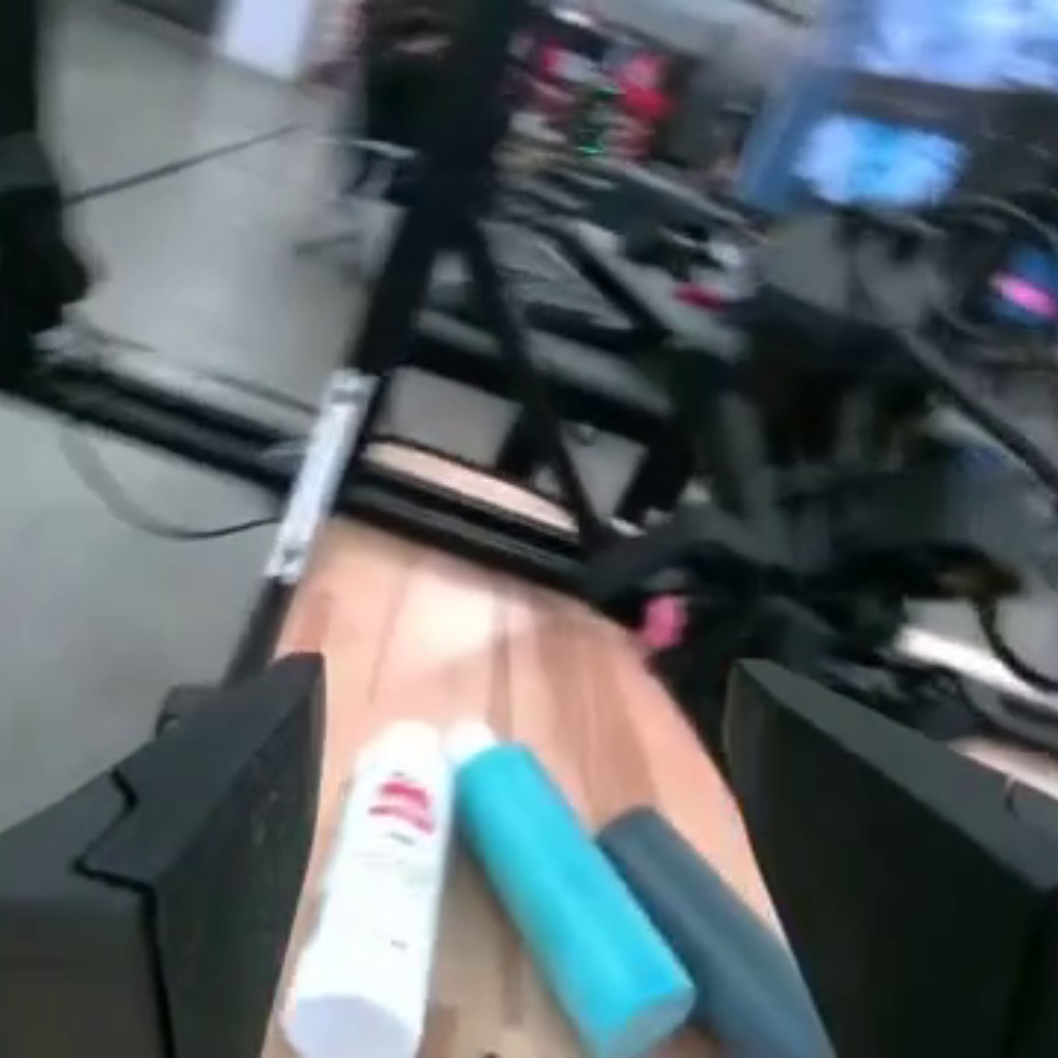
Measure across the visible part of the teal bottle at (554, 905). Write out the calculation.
Physical size ~ 4.9 cm
Endpoints: (517, 927), (616, 869)
Size in the image = sqrt((616 - 517)**2 + (927 - 869)**2) = 115 px
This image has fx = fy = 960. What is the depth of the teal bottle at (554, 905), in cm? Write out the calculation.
Distance = focal length * physical size / size in the image = 960 * 4.9 / 115 = 40.9 cm
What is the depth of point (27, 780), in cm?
143.1
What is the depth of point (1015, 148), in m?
0.467
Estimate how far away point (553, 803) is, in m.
0.436
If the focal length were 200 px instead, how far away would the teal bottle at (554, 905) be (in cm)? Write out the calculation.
Distance = focal length * physical size / size in the image = 200 * 4.9 / 115 = 8.5 cm
